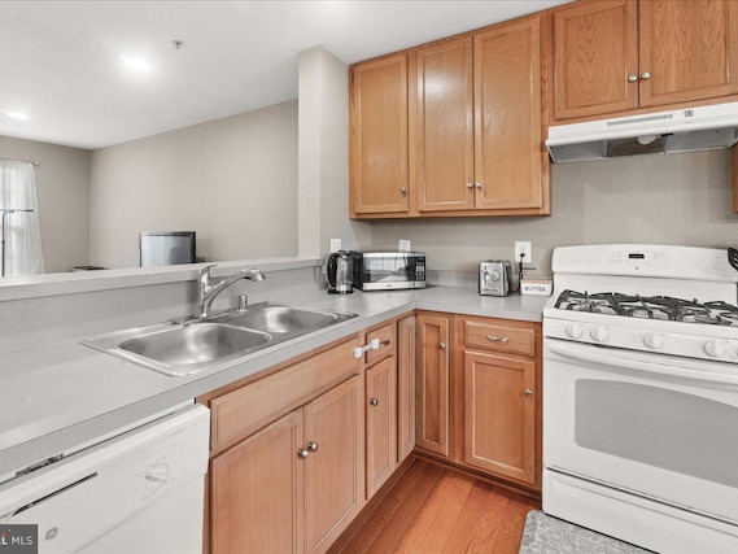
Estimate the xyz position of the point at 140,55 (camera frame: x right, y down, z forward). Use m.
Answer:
(-1.46, -1.42, 2.45)

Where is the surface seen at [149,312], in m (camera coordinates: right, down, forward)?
(-0.79, 0.13, 1.39)

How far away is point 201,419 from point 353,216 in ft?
6.25

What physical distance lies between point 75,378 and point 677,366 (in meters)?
1.84

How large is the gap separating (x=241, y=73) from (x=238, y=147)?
973mm

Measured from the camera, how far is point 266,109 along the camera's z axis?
3.38 m

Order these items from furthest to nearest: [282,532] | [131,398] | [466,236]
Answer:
[466,236]
[282,532]
[131,398]

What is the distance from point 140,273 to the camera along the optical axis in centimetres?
138

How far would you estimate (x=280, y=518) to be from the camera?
114 cm

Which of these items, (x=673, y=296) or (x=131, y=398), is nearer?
(x=131, y=398)

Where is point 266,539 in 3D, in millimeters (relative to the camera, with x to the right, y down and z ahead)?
(-289, 739, 1088)

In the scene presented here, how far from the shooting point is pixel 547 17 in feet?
6.41

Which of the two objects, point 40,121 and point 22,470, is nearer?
point 22,470

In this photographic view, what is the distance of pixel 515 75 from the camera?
6.65ft

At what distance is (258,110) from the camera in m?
3.44

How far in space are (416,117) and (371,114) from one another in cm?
32

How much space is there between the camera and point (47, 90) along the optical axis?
311cm

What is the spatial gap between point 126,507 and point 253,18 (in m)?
2.21

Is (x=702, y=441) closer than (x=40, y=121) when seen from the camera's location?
Yes

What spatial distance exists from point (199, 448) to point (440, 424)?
141cm

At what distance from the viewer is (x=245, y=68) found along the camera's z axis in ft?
8.54

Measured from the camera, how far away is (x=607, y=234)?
2068 millimetres

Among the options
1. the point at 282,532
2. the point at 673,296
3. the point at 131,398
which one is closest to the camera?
the point at 131,398
